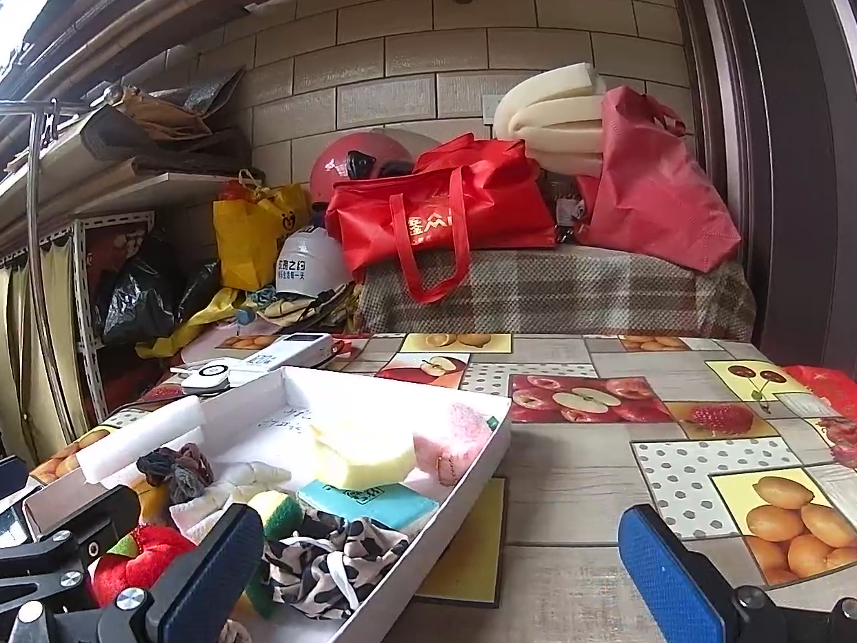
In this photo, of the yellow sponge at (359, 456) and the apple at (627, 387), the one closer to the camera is the yellow sponge.
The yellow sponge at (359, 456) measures 0.06 metres across.
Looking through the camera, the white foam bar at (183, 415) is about 0.23 metres away.
